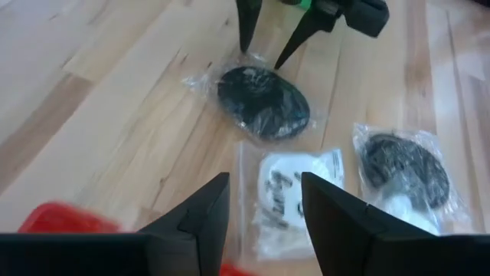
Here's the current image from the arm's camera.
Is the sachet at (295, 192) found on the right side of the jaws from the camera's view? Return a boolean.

true

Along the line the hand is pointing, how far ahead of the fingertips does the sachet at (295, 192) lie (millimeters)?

69 millimeters

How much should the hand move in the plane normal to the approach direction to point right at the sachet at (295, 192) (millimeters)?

27 millimeters to the right, 47 millimeters down

